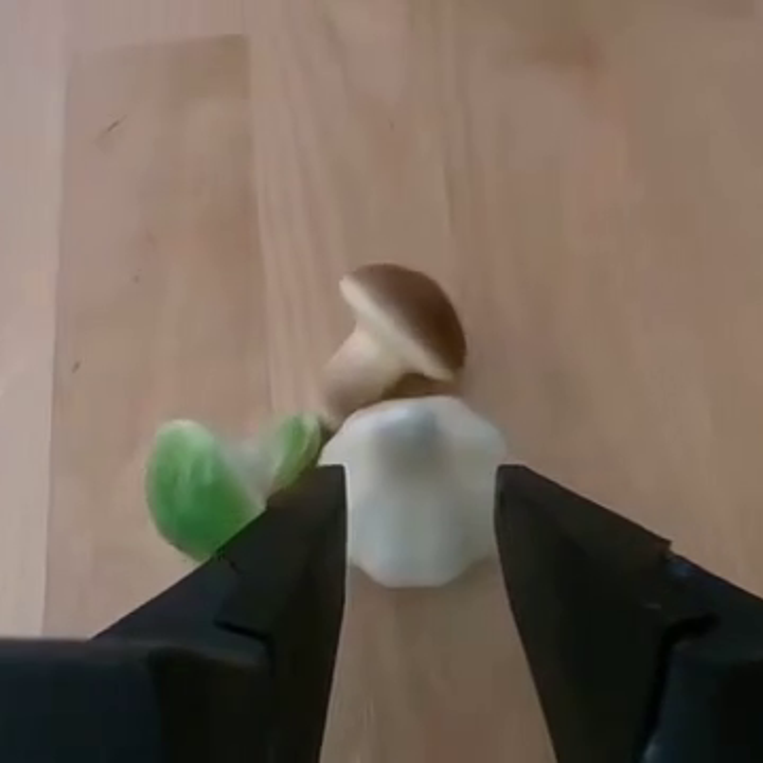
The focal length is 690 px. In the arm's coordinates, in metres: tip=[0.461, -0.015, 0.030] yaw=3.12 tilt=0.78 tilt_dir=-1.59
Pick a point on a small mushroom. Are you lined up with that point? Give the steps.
Small mushroom: at (405, 340)
Spot straight below the gripper: (420, 523)
Error right in the image ~ -0.003 m
Error up in the image ~ 0.034 m
Image right, in the arm's axes = (cos(yaw), sin(yaw)) = (cos(3.12), sin(3.12)) = (-1.000, 0.022)
Image up, in the arm's axes = (-sin(yaw), cos(yaw)) = (-0.022, -1.000)
Move = error right * image right + error up * image up = -0.003 * (-1.000, 0.022) + 0.034 * (-0.022, -1.000) = (0.002, -0.034) m
New position = tip + move = (0.461, -0.015) + (0.002, -0.034) = (0.463, -0.049) m
Distance to move = sqrt(0.002**2 + (-0.034)**2) = 0.034 m
Lined up (within 0.02 m)? 0.034 >= 0.02, so no
